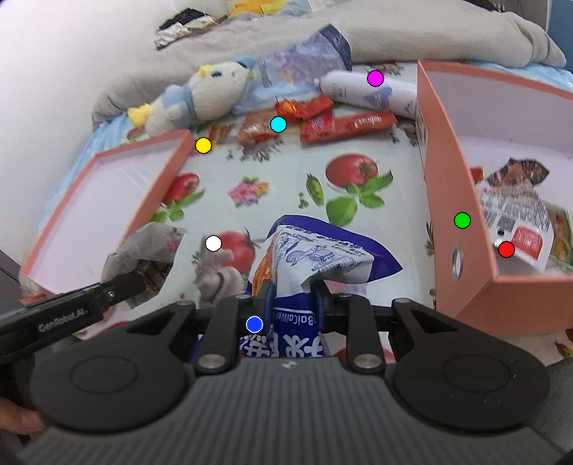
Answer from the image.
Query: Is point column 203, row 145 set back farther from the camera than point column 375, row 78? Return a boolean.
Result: True
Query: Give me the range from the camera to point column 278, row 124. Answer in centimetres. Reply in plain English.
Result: Its depth is about 42.3 cm.
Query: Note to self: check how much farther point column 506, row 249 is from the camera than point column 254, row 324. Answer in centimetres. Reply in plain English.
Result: 9.5 cm behind.
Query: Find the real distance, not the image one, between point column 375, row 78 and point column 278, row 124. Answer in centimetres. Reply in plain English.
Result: Looks like 18.2 cm.
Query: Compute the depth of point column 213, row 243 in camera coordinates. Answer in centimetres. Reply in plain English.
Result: That's 30.8 cm.
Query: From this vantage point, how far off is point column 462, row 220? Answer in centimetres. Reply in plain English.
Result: Maybe 15.2 cm.
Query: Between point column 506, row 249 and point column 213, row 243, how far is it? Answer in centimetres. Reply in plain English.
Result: About 31.6 cm.
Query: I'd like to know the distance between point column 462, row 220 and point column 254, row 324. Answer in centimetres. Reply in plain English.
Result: Just about 14.8 cm.
